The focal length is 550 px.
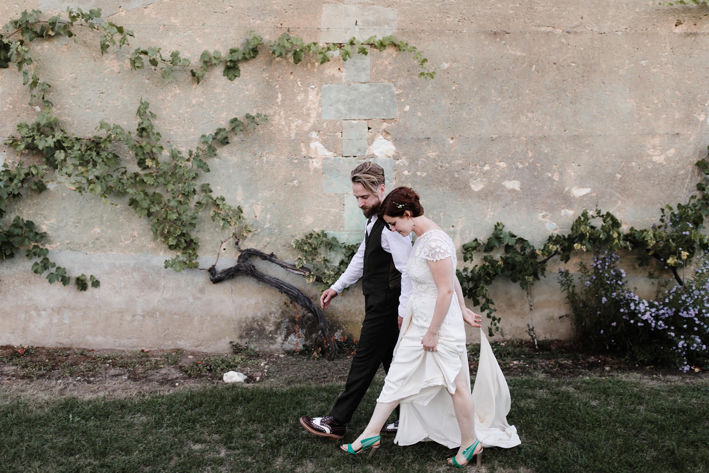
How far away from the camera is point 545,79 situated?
4.54 meters

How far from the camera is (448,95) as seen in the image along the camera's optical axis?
453 centimetres

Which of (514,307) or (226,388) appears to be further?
(514,307)

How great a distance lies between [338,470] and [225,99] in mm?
3006

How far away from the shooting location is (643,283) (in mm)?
4734

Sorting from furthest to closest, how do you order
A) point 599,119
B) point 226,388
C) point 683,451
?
point 599,119 → point 226,388 → point 683,451

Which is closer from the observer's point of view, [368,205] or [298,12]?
[368,205]

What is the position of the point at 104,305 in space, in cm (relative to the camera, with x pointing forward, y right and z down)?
(460, -210, 58)

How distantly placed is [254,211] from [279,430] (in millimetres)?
1945

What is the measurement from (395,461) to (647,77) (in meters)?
3.72

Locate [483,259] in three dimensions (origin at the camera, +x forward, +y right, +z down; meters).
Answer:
(4.65, 1.10, 0.20)

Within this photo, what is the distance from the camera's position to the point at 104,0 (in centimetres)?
437

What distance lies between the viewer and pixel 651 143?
461cm

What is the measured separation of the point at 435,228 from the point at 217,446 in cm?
173

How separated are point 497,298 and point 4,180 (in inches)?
164

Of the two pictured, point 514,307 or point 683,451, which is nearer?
point 683,451

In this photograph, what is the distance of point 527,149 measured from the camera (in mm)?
4582

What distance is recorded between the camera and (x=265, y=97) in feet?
14.8

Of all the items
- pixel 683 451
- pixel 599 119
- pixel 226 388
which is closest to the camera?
pixel 683 451

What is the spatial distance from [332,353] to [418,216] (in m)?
2.03

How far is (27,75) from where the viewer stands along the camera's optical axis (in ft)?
13.9

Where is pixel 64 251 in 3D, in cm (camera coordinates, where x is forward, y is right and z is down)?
(455, -241, 12)

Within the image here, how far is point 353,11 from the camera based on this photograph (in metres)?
4.45
